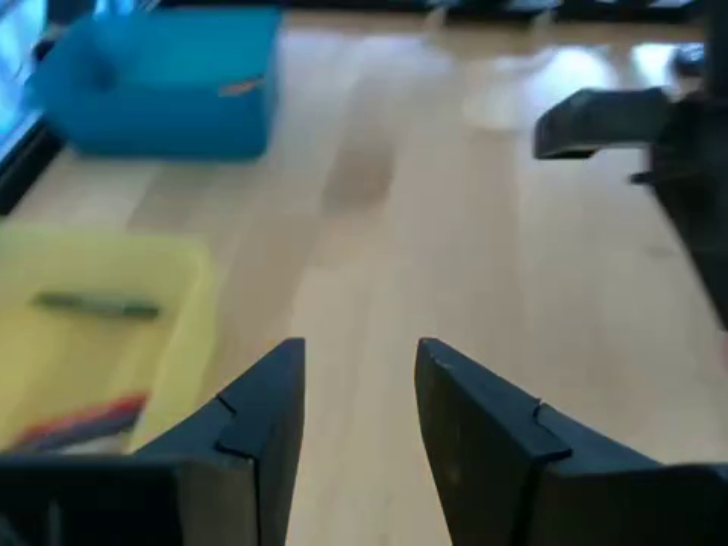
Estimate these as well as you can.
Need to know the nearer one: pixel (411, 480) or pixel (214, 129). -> pixel (411, 480)
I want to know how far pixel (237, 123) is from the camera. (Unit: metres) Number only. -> 0.371
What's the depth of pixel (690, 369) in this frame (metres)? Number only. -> 0.293
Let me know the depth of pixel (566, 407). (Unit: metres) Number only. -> 0.277
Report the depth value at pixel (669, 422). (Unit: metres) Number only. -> 0.273
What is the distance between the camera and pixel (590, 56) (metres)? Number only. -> 0.494
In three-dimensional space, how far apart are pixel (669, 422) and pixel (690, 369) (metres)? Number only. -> 0.039
